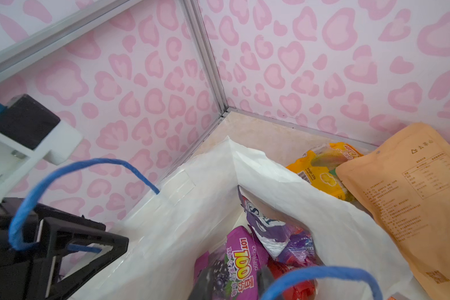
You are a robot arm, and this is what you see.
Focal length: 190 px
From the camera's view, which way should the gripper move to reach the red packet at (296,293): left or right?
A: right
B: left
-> A
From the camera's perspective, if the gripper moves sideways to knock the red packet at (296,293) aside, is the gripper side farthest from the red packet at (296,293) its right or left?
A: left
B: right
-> A
